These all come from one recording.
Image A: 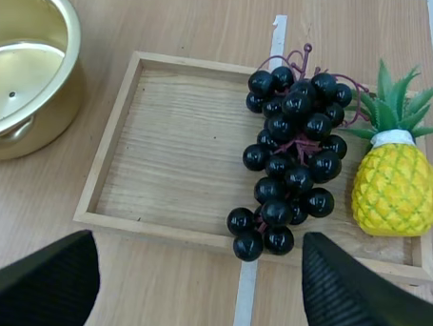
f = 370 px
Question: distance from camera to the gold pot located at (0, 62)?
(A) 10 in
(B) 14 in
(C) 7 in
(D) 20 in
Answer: B

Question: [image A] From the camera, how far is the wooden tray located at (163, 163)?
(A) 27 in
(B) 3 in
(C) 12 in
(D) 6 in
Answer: C

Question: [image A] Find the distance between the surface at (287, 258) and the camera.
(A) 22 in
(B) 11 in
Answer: B

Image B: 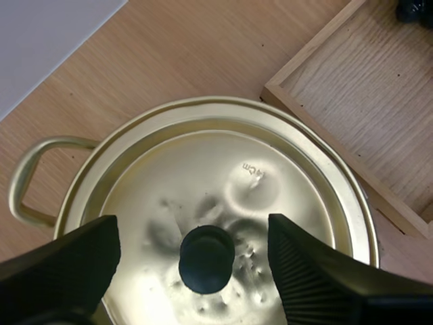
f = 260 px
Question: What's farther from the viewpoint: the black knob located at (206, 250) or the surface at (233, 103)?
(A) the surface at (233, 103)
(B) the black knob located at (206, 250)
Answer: A

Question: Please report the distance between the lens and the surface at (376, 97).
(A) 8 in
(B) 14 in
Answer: A

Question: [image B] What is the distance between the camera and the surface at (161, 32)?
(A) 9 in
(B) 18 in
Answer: A

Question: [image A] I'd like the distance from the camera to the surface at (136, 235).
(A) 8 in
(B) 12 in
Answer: B

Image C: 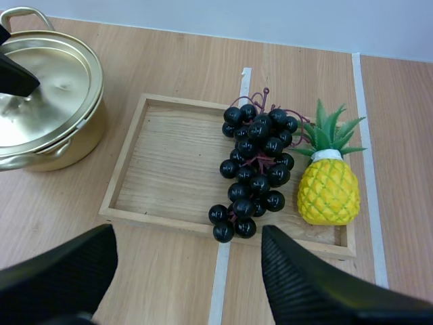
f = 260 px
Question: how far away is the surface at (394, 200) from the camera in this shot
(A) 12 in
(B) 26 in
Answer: A

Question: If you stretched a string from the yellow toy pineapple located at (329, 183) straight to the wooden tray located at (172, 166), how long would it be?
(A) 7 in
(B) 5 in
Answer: A

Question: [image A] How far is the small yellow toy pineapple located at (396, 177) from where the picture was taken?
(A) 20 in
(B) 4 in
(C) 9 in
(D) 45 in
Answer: C

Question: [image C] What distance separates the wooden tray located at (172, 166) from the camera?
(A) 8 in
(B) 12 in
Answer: B

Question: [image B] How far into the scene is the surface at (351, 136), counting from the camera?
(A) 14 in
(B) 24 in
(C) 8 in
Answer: C

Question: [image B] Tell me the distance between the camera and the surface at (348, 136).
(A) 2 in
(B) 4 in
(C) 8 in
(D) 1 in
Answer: C

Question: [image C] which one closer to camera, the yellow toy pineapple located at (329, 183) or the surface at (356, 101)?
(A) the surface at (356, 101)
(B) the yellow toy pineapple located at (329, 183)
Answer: B

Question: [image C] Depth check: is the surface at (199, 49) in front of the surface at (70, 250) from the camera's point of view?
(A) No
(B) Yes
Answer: A

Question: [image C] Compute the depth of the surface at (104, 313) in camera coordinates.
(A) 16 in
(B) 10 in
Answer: B

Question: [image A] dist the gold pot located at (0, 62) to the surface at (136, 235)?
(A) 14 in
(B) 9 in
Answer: B

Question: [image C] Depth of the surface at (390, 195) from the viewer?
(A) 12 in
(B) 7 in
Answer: A

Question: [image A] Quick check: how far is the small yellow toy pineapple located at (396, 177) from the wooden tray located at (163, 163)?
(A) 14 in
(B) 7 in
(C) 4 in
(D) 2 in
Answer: B

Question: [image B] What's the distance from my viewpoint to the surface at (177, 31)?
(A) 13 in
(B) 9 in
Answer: B

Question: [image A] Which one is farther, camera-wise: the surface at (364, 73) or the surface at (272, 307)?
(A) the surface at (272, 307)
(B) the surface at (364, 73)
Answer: B

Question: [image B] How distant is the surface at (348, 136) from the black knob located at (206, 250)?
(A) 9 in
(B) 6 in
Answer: B

